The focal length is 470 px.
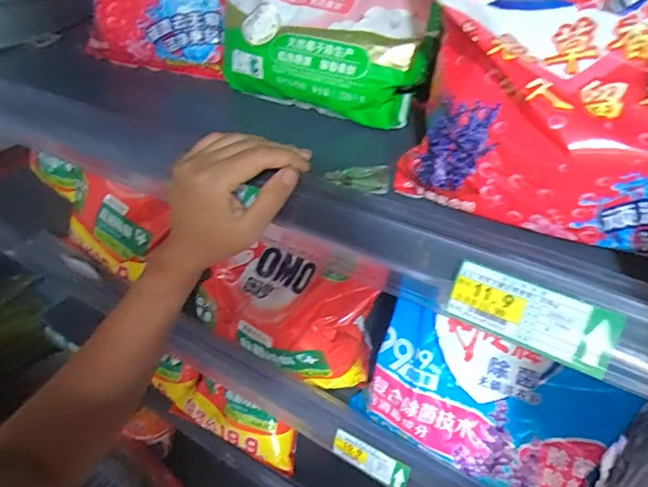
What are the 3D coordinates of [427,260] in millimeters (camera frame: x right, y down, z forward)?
(73, 12, 334)

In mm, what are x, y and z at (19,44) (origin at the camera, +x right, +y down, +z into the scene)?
(-420, -274, 650)

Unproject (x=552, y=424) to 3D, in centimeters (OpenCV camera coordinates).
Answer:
(21.7, 17.2, 44.8)

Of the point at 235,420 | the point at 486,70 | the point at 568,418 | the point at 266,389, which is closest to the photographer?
the point at 486,70

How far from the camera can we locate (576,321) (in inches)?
11.00

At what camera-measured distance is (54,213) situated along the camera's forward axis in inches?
32.97

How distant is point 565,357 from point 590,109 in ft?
0.468

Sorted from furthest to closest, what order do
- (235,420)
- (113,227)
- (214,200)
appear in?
(235,420) > (113,227) > (214,200)

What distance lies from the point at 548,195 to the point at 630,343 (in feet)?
0.312

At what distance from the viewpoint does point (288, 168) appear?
1.175ft

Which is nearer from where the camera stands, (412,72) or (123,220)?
(412,72)

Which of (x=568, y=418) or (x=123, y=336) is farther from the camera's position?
(x=568, y=418)

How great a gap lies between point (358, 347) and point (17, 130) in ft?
1.562

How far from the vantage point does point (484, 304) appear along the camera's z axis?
0.300 metres

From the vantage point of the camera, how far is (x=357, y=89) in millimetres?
406

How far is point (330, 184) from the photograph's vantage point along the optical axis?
1.183 feet

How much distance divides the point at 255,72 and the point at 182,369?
69.1 cm

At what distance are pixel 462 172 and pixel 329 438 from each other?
15.66 inches

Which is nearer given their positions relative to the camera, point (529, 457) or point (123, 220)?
point (529, 457)

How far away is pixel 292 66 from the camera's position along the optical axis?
43.6 cm

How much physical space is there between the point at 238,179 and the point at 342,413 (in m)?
0.333

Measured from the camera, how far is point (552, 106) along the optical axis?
0.857ft

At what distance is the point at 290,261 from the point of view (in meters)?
0.574
